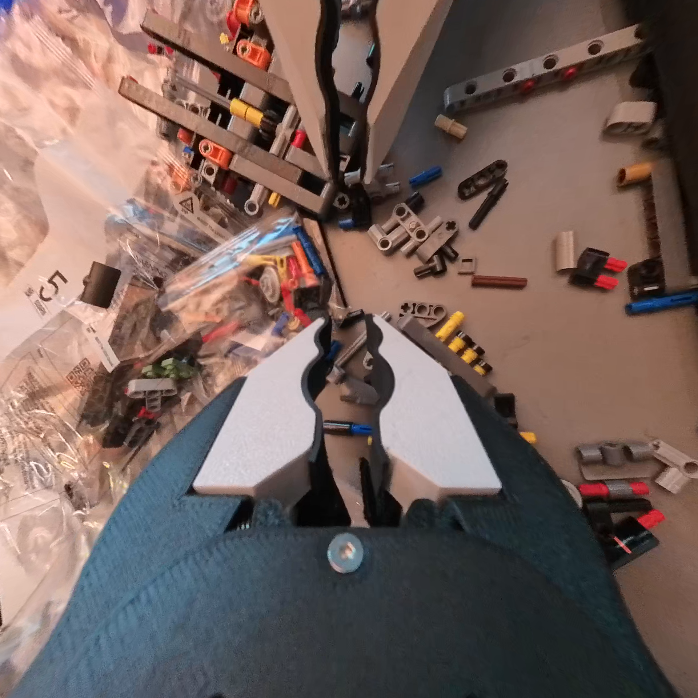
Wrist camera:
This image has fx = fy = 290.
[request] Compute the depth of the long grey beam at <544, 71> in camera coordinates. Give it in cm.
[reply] 12.8 centimetres
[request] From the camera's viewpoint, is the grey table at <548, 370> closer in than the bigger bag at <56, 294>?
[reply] yes
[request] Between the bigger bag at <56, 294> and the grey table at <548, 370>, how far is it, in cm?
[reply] 27.4 centimetres
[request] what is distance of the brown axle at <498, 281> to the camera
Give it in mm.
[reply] 137 millimetres
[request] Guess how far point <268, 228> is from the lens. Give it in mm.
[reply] 159 millimetres
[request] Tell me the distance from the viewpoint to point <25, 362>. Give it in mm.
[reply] 170 millimetres
